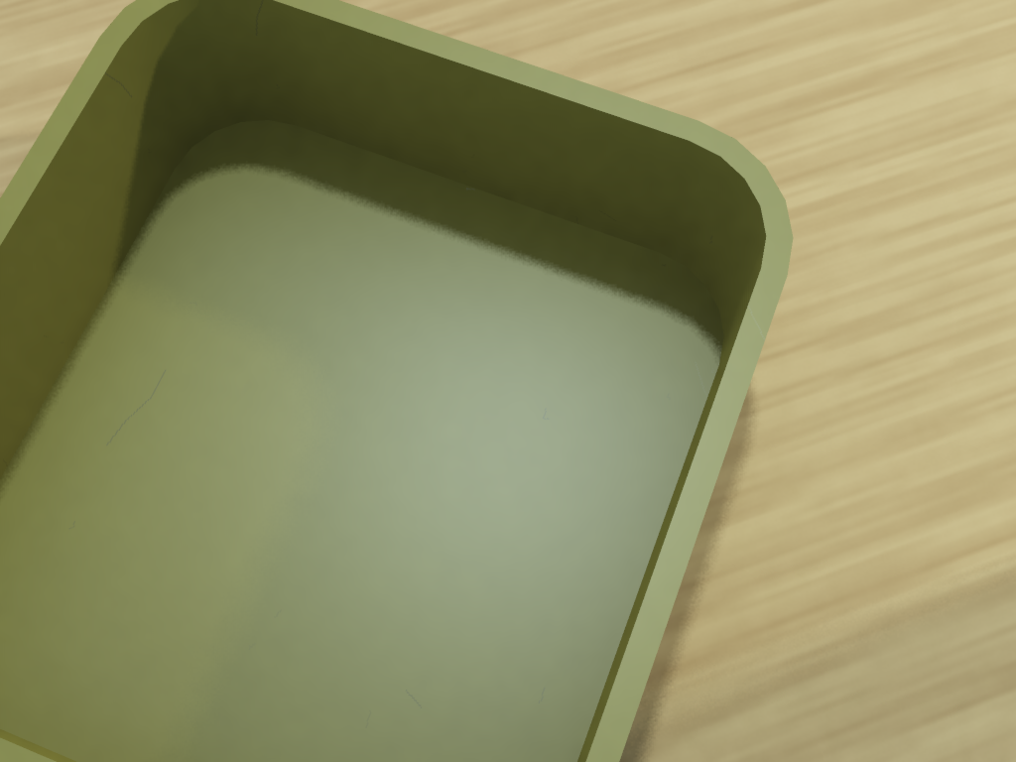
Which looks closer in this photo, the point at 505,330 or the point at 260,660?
the point at 260,660

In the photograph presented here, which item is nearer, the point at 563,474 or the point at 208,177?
the point at 563,474

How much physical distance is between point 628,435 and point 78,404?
127 mm

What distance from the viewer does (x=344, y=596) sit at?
28.2cm

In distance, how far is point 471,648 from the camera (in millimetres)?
278

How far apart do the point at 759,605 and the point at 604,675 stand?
38 mm

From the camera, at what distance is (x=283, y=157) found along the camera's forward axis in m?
0.323

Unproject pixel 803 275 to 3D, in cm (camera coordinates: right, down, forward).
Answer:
(7.2, -2.6, 31.6)

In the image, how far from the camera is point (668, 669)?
0.919 ft

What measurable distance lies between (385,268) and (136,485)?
7.7cm

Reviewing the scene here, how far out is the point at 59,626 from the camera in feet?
0.914

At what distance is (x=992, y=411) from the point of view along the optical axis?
11.94 inches

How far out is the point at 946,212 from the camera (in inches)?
12.71

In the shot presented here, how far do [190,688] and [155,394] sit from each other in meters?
0.068

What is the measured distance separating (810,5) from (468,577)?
0.180 m

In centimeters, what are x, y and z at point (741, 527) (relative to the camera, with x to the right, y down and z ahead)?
(5.3, 3.3, 29.2)

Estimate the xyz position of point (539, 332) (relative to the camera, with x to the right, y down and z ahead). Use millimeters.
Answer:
(7, -11, 306)

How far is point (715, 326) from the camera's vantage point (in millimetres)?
307

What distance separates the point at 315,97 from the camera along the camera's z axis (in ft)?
1.017

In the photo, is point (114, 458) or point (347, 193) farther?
point (347, 193)

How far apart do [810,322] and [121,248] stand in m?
0.166
